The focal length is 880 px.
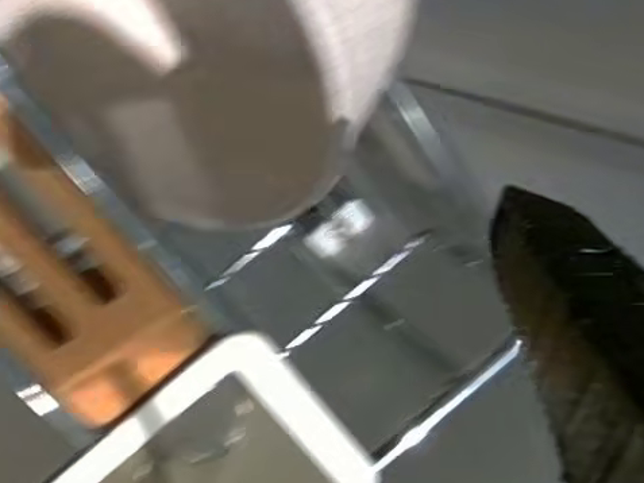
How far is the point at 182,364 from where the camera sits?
0.287 m

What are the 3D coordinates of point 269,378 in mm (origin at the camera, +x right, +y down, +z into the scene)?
(-19, 46, 291)

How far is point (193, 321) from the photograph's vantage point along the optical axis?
0.285 meters

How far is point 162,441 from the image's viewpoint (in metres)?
0.291

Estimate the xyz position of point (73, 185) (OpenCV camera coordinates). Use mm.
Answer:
(-75, -17, 256)

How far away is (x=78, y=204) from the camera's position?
25.9 cm

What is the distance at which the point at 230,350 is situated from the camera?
0.943 ft

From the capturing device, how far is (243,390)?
29.3 centimetres

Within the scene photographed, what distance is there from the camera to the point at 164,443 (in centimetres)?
29.1

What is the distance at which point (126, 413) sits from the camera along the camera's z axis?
286 mm

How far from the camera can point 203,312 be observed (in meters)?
0.285
